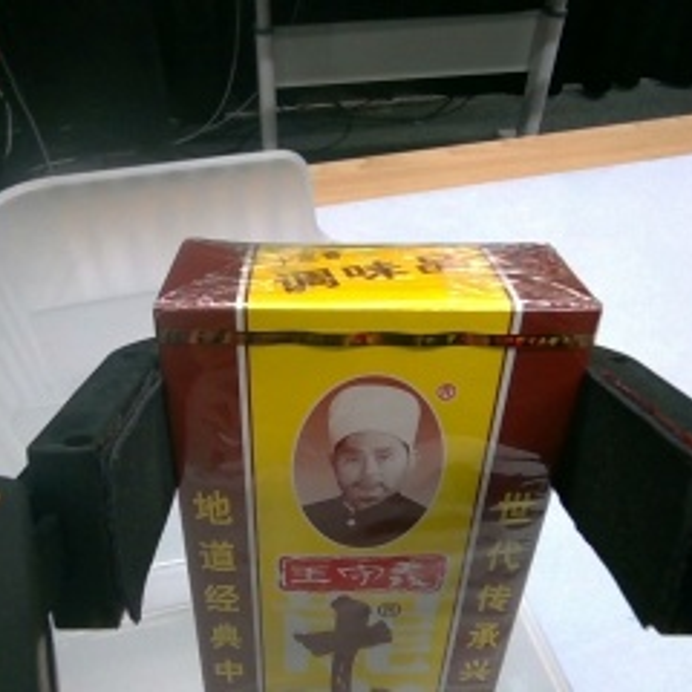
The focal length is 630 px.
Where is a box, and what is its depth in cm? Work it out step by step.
Position in the image: (373, 367)
Edge pixels: (180, 465), (549, 465)
Apparent size = 549 - 180 = 369 px
Actual size ~ 5.1 cm
Depth = focal length * actual size / apparent size = 630 * 5.1 / 369 = 8.7 cm
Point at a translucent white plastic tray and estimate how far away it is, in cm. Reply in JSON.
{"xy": [76, 237], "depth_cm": 25.4}
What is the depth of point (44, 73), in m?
1.480
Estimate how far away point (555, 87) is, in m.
2.018
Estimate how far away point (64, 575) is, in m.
0.070
